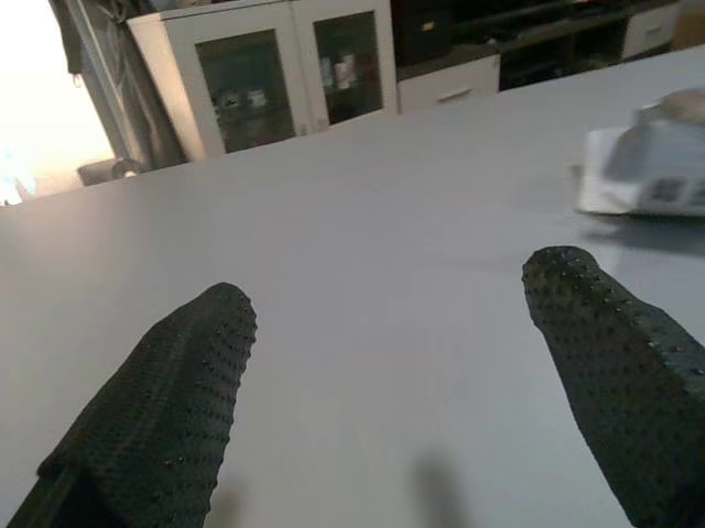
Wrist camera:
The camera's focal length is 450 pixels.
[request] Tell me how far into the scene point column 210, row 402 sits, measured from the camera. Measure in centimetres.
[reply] About 7.6 centimetres from the camera.
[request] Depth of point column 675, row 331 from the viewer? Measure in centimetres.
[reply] I'd estimate 6.6 centimetres.
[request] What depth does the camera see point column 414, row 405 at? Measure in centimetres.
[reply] It's roughly 18.8 centimetres from the lens.
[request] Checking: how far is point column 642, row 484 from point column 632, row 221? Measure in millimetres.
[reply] roughly 284 millimetres
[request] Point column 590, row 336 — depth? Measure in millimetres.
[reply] Point column 590, row 336 sits about 77 millimetres away.
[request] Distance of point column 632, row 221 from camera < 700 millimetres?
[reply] yes
